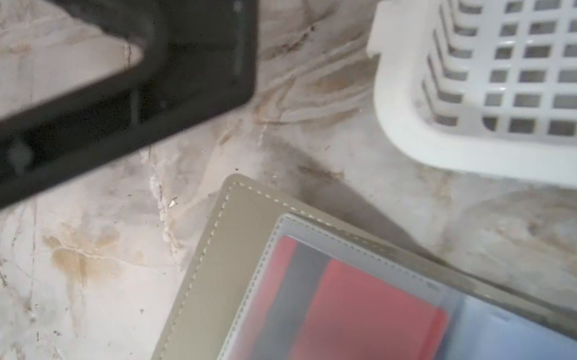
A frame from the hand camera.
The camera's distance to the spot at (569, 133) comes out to 13.8 cm.
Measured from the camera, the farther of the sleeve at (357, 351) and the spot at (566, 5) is the spot at (566, 5).
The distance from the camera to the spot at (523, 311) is 12.9 cm.
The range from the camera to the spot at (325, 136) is 16.6 cm.
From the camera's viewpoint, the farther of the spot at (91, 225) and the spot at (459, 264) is the spot at (91, 225).
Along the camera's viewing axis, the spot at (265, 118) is 17.9 cm out.
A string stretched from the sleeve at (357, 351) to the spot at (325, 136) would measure 7.6 cm.
